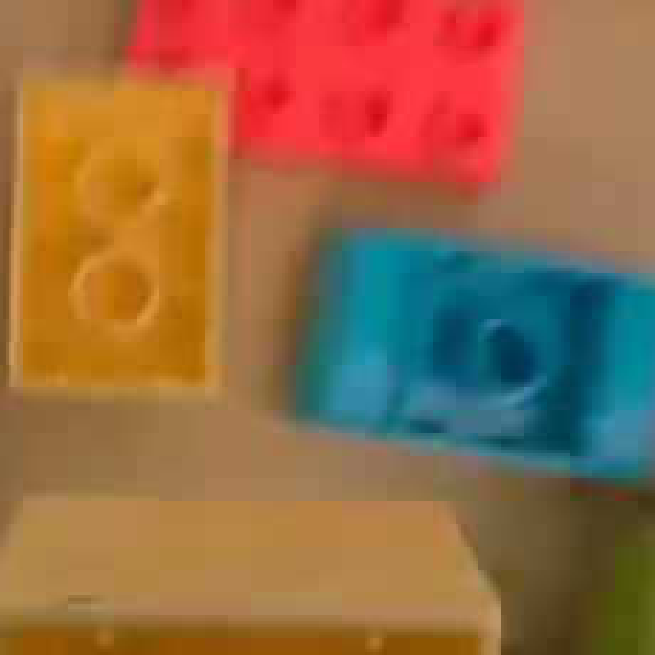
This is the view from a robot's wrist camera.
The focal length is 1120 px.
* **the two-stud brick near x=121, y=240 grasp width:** 3.2cm
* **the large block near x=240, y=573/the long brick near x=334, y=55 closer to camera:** the large block
